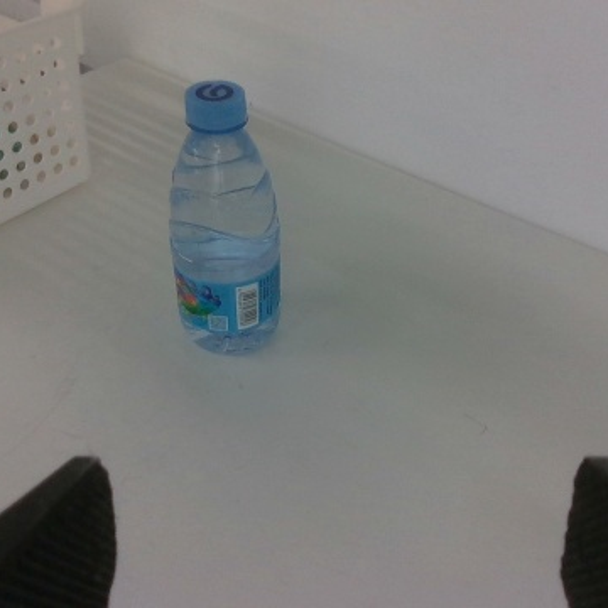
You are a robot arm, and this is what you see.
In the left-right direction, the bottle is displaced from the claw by 51 millimeters left.
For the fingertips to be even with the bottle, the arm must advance 302 millimeters.
